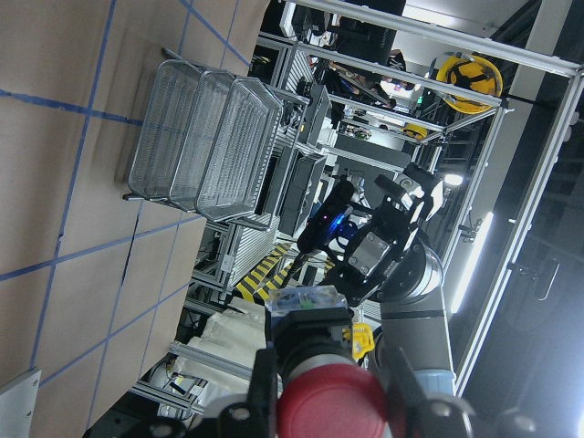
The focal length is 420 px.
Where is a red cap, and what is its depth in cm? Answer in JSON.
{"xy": [335, 401], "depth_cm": 12.8}
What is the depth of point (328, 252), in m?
0.40
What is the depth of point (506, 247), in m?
1.35
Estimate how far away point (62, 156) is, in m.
0.60
